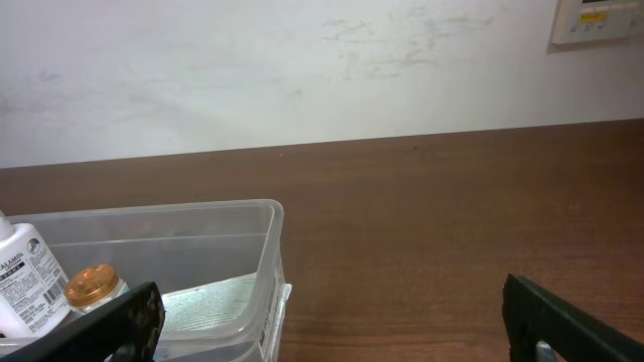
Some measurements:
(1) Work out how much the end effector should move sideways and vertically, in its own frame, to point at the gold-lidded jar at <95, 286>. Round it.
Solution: The gripper should go 19 centimetres left and 13 centimetres down.
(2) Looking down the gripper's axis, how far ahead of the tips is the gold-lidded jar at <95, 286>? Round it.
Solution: 14 centimetres in the pointing direction.
